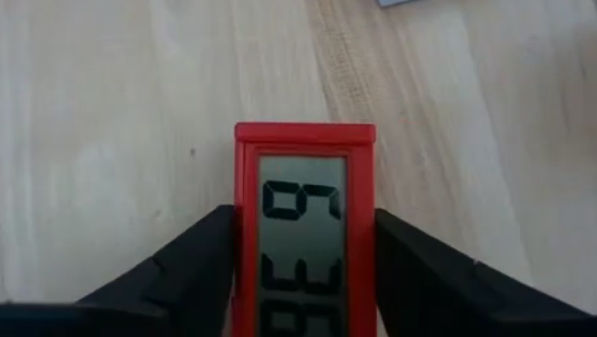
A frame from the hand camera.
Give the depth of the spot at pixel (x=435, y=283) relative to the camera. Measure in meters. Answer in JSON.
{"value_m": 0.072}
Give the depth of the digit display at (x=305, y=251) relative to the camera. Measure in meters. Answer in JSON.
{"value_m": 0.096}
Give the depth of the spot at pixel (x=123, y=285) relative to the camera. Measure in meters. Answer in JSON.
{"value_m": 0.062}
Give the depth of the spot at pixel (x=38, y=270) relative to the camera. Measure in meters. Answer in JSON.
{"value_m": 0.098}
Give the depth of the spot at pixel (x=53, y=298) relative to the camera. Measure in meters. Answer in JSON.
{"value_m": 0.098}
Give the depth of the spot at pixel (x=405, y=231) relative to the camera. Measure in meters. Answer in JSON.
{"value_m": 0.092}
